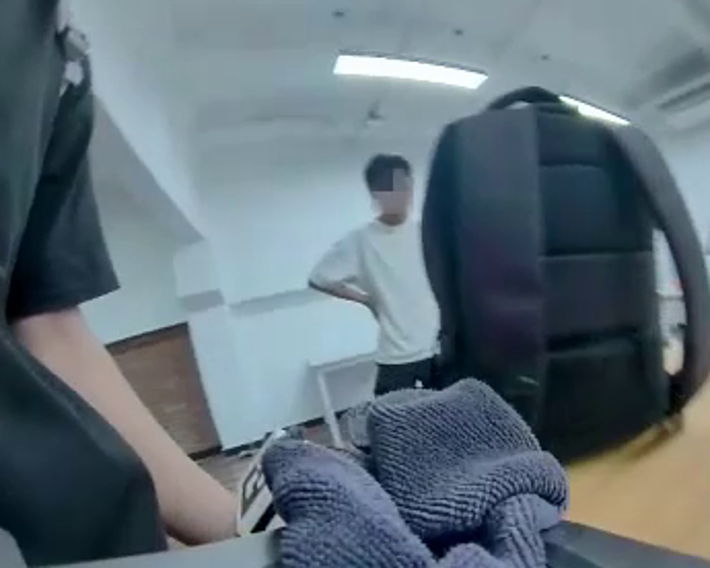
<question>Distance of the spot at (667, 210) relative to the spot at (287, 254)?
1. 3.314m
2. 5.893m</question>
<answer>1</answer>
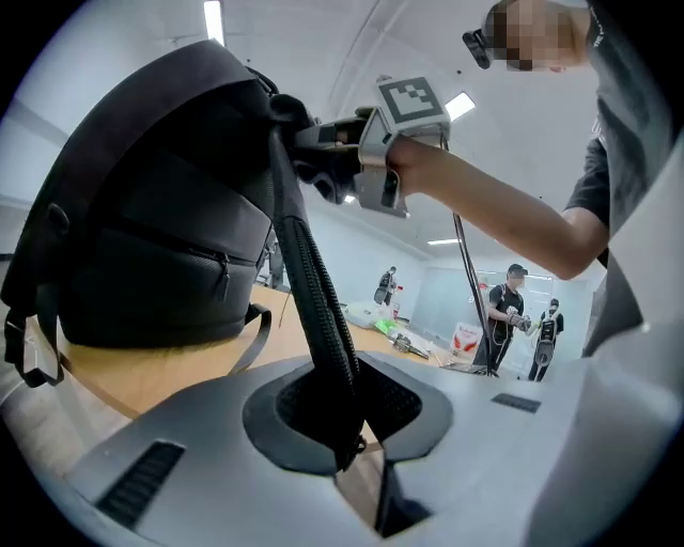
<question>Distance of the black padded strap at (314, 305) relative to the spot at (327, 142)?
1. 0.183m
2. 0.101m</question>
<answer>1</answer>
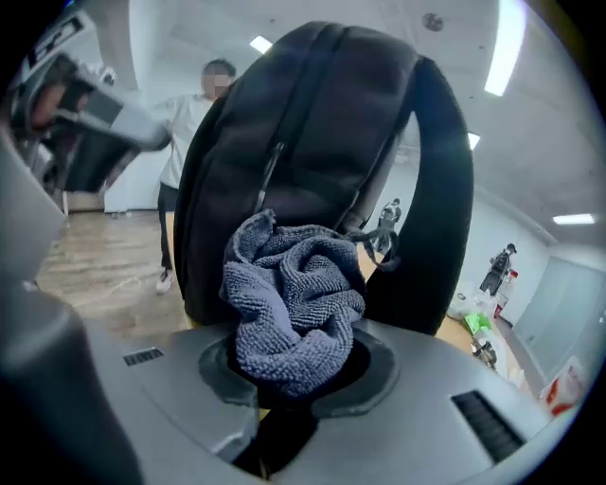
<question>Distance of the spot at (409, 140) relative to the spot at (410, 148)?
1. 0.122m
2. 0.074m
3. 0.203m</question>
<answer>3</answer>
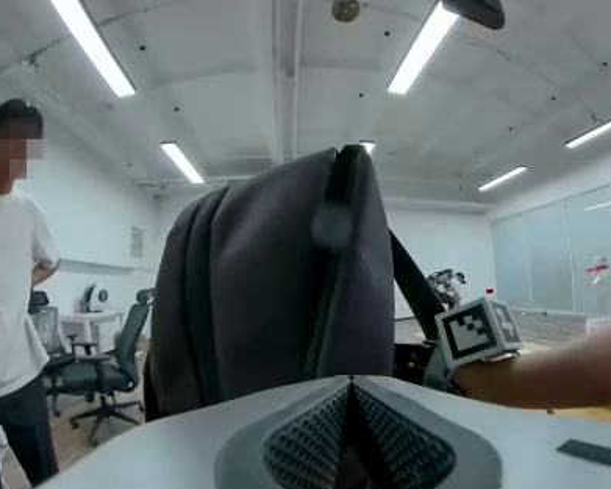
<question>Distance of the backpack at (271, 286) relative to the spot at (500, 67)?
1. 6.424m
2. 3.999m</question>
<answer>2</answer>
